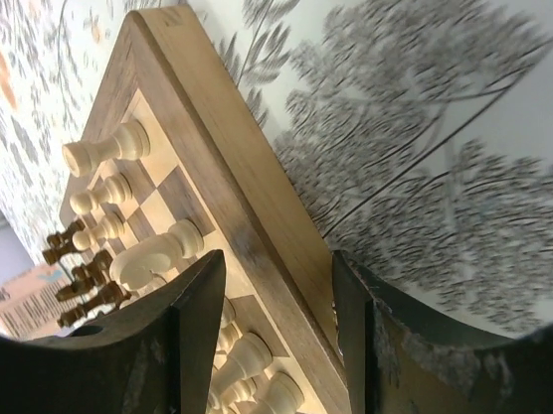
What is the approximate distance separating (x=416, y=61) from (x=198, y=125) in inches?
2.93

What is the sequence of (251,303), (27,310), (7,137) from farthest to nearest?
1. (27,310)
2. (7,137)
3. (251,303)

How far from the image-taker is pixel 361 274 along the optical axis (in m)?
0.114

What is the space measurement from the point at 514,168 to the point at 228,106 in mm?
97

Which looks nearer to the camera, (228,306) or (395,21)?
(395,21)

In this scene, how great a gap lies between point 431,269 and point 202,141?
0.088 metres

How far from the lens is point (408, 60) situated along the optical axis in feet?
0.330

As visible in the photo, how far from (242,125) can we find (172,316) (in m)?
0.083

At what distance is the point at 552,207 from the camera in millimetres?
91

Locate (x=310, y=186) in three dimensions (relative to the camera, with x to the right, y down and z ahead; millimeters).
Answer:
(13, -8, 146)

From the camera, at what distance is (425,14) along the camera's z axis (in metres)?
0.093

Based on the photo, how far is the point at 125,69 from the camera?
0.155 meters

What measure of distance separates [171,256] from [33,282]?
0.528 m

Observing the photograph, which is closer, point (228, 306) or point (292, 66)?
point (292, 66)

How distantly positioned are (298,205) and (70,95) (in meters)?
0.219

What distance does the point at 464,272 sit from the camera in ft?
0.377

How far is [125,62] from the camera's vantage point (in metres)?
0.153

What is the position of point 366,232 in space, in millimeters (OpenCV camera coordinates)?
(31, 9, 136)

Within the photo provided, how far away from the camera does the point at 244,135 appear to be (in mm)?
146

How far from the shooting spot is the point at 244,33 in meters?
0.137

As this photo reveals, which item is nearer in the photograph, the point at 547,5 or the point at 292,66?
the point at 547,5

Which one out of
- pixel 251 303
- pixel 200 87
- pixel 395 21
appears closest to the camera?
pixel 395 21

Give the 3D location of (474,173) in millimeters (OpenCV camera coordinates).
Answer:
(52, -9, 100)
